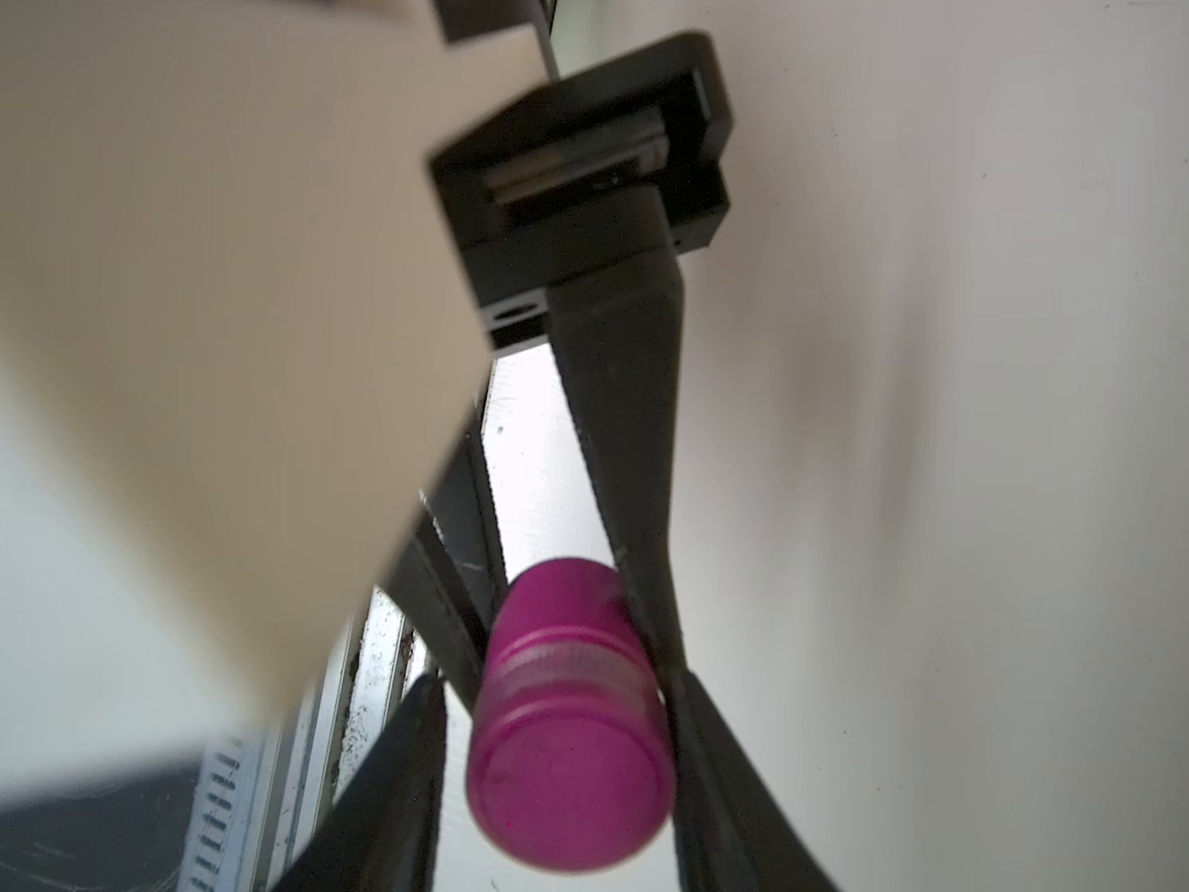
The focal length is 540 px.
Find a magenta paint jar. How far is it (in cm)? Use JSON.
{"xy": [572, 780], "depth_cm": 8.3}
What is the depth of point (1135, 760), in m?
0.209
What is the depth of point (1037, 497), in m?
0.223
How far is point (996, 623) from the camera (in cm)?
22.4
